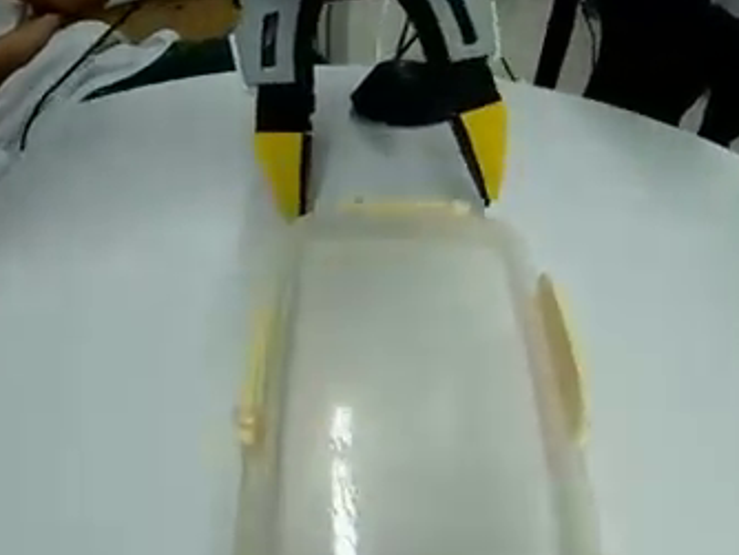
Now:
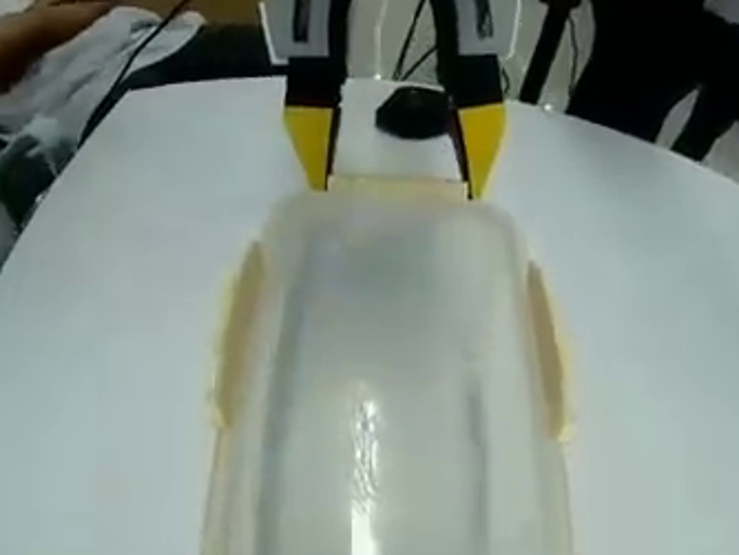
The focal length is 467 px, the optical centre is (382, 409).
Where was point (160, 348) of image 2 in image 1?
[13, 468]
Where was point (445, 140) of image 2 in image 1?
[446, 131]
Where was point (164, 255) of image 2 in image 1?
[39, 319]
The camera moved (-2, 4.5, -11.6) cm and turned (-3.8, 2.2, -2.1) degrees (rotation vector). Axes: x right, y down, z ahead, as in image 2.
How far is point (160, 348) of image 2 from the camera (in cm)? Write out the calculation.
Same point in image 1: (13, 468)
Lens distortion: too large to triangulate
Estimated depth ≈ 25.2 cm
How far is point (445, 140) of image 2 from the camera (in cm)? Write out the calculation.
Same point in image 1: (446, 131)
Lens distortion: too large to triangulate
Estimated depth ≈ 37.6 cm
